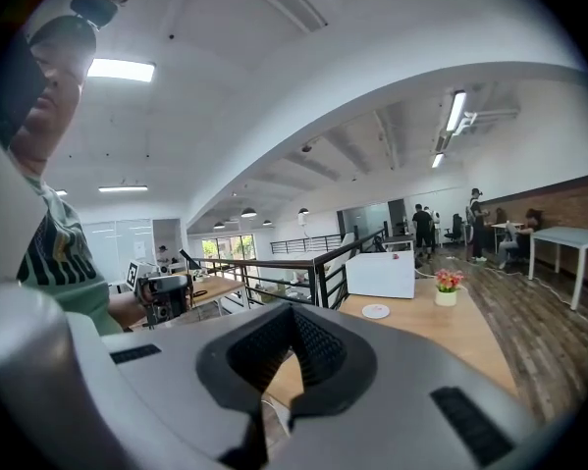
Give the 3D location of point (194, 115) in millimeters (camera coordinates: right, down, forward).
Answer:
(-1836, -2213, 1978)

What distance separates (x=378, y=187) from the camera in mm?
5919

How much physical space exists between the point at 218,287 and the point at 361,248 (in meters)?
2.28

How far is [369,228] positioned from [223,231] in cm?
776.3

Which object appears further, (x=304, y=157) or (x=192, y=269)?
(x=304, y=157)

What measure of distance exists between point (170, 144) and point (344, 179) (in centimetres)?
688.1

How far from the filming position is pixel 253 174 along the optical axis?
1.86 metres

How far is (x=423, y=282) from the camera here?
886 millimetres

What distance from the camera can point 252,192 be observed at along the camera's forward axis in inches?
257.55

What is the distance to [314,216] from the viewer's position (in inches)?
316.25

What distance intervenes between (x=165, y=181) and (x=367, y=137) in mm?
6015

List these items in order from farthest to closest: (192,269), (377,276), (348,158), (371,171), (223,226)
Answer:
(223,226) > (371,171) > (348,158) > (192,269) > (377,276)

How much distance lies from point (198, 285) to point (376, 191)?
23.181ft

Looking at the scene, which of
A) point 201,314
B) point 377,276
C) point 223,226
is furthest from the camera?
point 223,226

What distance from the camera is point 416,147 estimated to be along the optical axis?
11.380 feet

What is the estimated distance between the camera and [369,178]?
608.1cm

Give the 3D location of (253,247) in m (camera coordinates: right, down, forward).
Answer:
(-2.444, 0.780, 8.817)

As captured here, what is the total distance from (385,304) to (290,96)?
6.410 feet

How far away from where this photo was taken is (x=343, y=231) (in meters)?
7.68

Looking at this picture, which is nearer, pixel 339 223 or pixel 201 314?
pixel 201 314

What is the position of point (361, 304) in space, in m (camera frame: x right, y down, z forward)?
(0.431, 0.446, 0.850)

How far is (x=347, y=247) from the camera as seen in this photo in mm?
1900

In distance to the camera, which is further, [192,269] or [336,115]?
[192,269]
